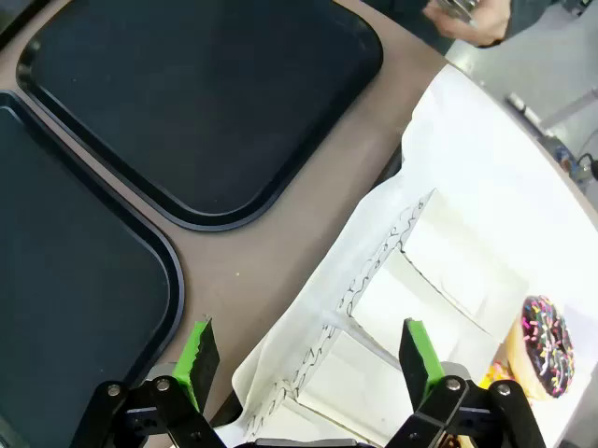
I need to know which of pixel column 346, row 433 and the sheet near column 504, row 160 is farther from the camera. the sheet near column 504, row 160
What is the depth value of the chocolate donut near column 548, row 341? [cm] 22.5 cm
In terms of distance to the camera, which is greater: pixel column 307, row 394 or pixel column 162, row 243? pixel column 162, row 243
In this picture, how far from the camera is the white sleeves near column 449, row 280? [cm] 21.7 cm
Which is further into the scene, pixel column 451, row 156 or pixel column 316, row 387? pixel column 451, row 156
Along the viewing direction, how far away is pixel column 245, row 133? [cm] 26.8 cm
